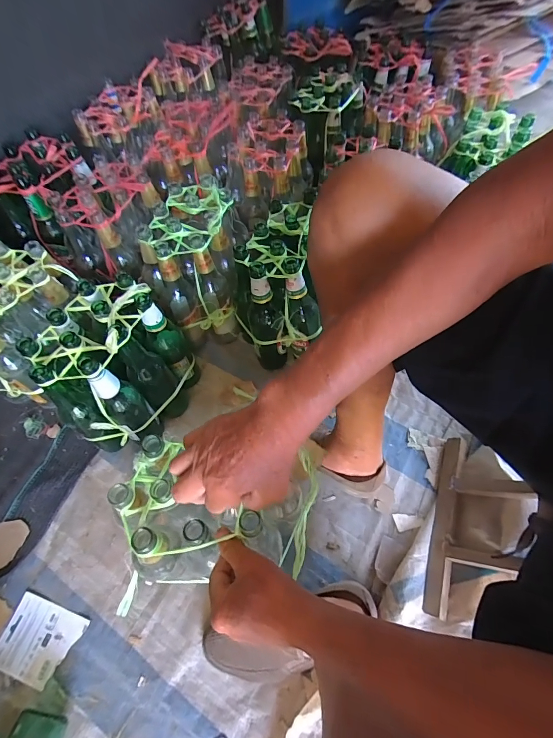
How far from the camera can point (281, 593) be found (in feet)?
1.03

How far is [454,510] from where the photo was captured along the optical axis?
2.031ft

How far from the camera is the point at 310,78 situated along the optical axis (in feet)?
3.15

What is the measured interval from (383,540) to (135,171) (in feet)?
3.07

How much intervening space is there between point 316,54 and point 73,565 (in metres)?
1.45

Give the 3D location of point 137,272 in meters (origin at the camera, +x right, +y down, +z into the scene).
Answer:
(-0.325, -0.225, 0.805)

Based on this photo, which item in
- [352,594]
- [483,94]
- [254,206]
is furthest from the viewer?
[483,94]

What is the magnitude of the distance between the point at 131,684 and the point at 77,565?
0.21 metres

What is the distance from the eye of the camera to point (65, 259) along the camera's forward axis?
0.89 metres

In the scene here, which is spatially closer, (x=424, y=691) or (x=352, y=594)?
(x=424, y=691)

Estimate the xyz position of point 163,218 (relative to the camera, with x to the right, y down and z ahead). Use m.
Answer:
(-0.228, -0.305, 0.697)

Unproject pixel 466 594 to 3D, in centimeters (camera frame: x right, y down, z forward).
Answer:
(29.9, 35.5, 54.4)

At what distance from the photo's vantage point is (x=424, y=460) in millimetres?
687

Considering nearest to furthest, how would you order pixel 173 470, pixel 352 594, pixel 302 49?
pixel 173 470 → pixel 352 594 → pixel 302 49

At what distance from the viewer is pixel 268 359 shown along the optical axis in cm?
79.0

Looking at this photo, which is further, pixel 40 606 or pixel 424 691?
pixel 40 606

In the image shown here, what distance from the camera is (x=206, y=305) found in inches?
28.74

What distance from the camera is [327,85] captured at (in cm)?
94.8

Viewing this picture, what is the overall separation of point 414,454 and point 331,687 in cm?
45.9

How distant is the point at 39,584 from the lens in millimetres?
622

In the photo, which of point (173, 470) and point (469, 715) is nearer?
point (469, 715)

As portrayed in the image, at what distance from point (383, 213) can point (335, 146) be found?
0.57m

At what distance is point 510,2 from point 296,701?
1703 mm
